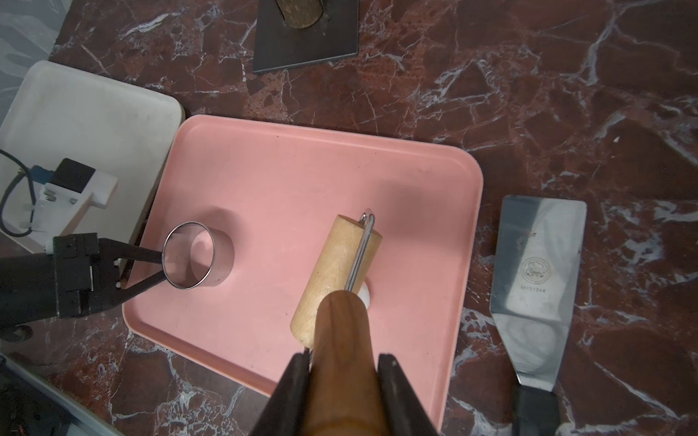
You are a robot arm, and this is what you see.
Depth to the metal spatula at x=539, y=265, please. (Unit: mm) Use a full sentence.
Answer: From the viewpoint of this photo, the metal spatula at x=539, y=265 is 226 mm away.
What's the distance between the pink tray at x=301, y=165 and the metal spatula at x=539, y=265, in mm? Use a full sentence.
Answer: The straight-line distance between the pink tray at x=301, y=165 and the metal spatula at x=539, y=265 is 254 mm.
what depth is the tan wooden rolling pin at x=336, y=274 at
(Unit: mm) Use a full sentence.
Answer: The depth at the tan wooden rolling pin at x=336, y=274 is 181 mm.
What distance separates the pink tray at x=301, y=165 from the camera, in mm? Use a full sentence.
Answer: From the lens, the pink tray at x=301, y=165 is about 298 mm away.
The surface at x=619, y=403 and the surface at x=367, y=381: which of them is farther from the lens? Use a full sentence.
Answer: For the surface at x=619, y=403 versus the surface at x=367, y=381, the deeper object is the surface at x=619, y=403.
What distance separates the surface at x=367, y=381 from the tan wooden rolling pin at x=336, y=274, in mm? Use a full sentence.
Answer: Going straight from the surface at x=367, y=381 to the tan wooden rolling pin at x=336, y=274 covers 114 mm.
